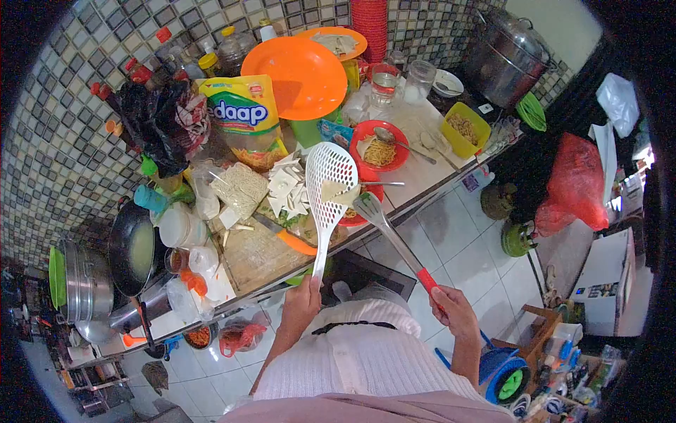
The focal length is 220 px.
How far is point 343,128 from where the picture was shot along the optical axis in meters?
0.446

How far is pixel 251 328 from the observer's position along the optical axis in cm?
117.8

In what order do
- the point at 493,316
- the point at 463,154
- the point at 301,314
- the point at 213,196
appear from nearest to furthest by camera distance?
1. the point at 301,314
2. the point at 213,196
3. the point at 463,154
4. the point at 493,316

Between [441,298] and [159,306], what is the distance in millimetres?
863

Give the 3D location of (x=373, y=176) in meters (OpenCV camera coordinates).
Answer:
(0.104, -0.098, 0.503)

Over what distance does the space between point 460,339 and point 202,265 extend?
22.25 inches

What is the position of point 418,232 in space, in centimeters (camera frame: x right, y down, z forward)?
(61.2, 10.2, 141.1)

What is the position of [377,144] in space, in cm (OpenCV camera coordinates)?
(11.9, -18.3, 51.0)

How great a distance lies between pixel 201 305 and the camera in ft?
1.461

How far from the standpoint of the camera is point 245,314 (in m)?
1.308

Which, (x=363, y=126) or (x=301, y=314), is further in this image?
(x=363, y=126)

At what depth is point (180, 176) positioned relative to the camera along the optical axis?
0.462 m

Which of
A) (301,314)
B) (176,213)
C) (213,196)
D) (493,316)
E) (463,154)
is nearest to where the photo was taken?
(301,314)

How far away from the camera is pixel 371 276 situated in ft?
4.297

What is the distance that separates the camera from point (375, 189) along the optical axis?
0.486m

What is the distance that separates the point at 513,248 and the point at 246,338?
76.23 inches

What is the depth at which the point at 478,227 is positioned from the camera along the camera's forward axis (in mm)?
1350

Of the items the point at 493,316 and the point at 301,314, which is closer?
the point at 301,314

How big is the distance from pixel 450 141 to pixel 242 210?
61.8 cm

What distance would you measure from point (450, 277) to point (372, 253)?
60.9cm

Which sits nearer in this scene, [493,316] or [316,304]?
[316,304]

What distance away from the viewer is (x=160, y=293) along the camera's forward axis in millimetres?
540

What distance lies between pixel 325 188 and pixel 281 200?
11.9 centimetres
